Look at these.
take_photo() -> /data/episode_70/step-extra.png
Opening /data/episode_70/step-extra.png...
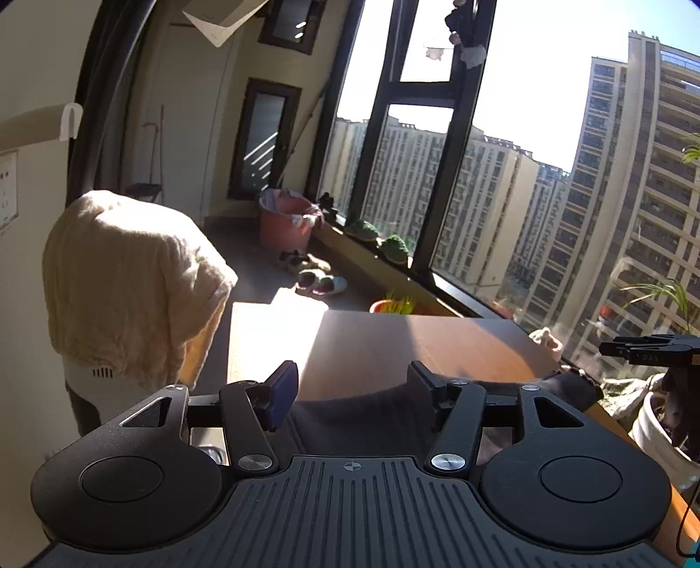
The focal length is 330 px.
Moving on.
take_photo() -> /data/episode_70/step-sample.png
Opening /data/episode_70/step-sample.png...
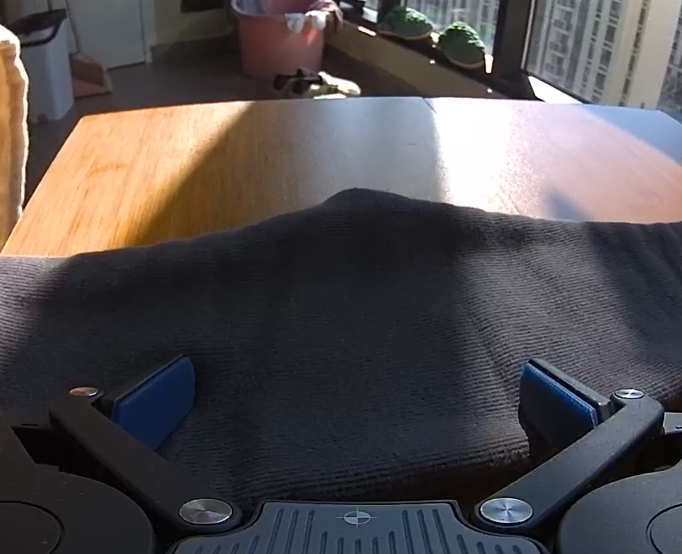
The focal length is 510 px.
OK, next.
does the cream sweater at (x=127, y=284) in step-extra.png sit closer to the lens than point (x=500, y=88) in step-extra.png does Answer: Yes.
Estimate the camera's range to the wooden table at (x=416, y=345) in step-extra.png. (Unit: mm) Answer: 451 millimetres.
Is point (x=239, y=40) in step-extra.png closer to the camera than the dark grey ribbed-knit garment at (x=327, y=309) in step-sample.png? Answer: No.
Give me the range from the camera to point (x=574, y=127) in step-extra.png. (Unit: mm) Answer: 963 millimetres.
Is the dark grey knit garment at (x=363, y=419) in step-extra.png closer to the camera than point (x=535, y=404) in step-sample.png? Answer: No.
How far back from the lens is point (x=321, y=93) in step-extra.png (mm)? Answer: 2219 millimetres.
